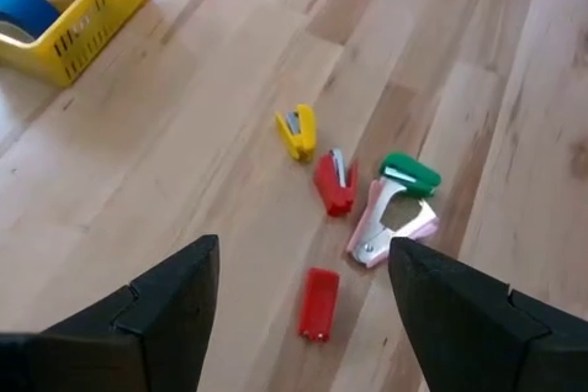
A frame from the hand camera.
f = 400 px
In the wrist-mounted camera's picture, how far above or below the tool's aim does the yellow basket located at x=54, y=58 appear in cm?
For the arm to point straight at the yellow basket, its up/down shift in the gripper's own frame is 4.9 cm up.
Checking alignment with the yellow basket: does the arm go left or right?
In this image, the yellow basket sits on the gripper's left.
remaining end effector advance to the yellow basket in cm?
Along where the gripper points, the separation between its tips and the yellow basket is 19.5 cm.
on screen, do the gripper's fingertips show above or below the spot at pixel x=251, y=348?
The gripper's fingertips appear above the spot at pixel x=251, y=348 in the camera image.
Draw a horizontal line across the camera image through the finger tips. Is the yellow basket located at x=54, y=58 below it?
No.
